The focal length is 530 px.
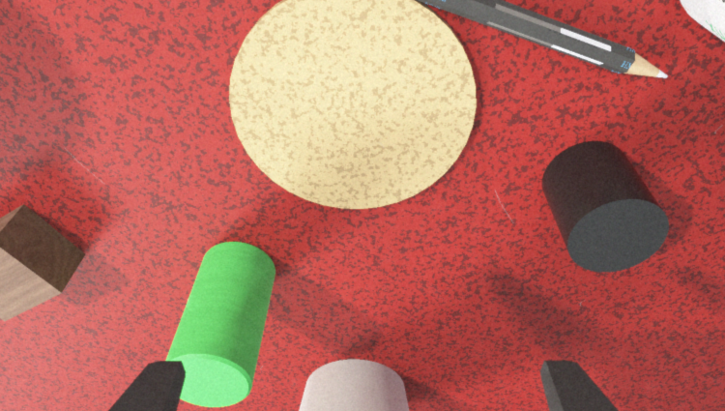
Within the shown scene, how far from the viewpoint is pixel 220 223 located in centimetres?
23.9

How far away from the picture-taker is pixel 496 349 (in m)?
0.29

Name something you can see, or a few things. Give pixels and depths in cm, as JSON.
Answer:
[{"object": "pencil", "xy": [524, 24], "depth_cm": 17.4}, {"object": "cylinder", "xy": [223, 324], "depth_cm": 20.7}, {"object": "coaster", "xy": [352, 95], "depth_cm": 19.5}, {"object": "block", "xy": [15, 264], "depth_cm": 22.2}]

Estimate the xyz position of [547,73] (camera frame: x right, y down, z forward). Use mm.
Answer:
(67, -48, 192)

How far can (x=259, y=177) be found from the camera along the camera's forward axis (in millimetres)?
223

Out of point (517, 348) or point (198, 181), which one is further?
point (517, 348)

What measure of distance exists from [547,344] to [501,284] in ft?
0.18

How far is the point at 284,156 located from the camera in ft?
0.69

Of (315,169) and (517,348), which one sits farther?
(517,348)

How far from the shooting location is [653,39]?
184 mm

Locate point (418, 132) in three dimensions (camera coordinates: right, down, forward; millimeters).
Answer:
(21, -28, 204)

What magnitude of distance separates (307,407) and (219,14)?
0.20 meters

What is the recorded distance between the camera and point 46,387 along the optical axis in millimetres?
320

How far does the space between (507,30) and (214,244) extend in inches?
6.12

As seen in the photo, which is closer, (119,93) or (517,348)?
(119,93)

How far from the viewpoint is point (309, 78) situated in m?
0.19

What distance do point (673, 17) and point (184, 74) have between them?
0.562 ft

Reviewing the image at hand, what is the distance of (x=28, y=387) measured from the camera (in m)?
0.32
